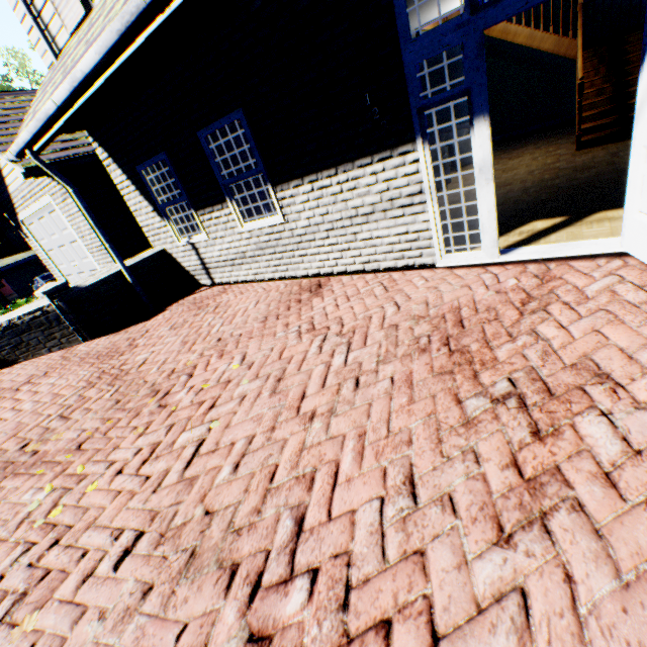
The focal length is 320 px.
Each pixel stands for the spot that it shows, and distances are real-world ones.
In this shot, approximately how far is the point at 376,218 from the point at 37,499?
454 cm

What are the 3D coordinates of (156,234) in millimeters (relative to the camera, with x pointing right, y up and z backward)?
(-3707, 1982, -7168)

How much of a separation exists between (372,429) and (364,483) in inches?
16.9

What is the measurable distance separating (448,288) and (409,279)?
65cm

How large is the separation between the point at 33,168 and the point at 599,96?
12.8m

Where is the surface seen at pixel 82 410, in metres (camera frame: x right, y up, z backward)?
(-2.88, -1.04, -3.86)

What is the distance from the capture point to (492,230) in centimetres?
371

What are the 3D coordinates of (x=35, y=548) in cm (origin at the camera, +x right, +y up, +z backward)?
(-204, -159, -229)

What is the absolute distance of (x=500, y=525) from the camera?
1.60 meters

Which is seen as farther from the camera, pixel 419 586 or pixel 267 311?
pixel 267 311

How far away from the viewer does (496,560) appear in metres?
1.48

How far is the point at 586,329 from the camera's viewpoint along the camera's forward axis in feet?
8.46

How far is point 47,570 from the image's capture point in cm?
211

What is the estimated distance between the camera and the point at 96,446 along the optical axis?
125 inches

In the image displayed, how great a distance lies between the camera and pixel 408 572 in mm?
1546

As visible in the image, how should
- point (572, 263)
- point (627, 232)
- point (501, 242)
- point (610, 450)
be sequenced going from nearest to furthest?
1. point (610, 450)
2. point (627, 232)
3. point (572, 263)
4. point (501, 242)

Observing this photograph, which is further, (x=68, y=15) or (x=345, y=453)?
(x=68, y=15)

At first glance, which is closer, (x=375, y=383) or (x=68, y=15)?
(x=375, y=383)

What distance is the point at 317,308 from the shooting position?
4.45m

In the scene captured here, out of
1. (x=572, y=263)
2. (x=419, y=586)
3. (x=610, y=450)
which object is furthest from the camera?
(x=572, y=263)

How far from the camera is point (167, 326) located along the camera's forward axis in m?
5.70

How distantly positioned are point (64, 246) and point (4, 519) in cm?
1020

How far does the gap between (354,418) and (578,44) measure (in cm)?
932
